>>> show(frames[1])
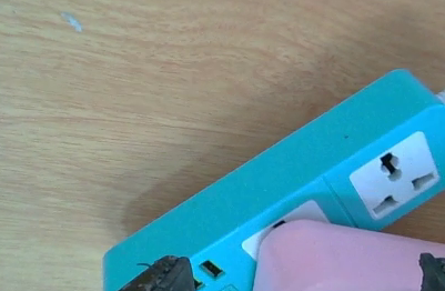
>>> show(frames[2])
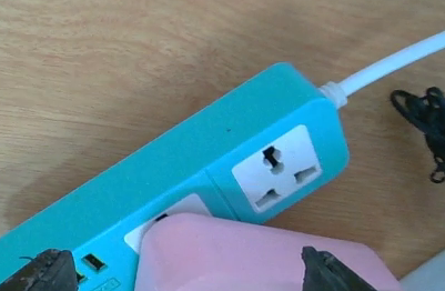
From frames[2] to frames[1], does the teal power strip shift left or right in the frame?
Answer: right
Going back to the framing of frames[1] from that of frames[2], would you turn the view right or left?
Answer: left
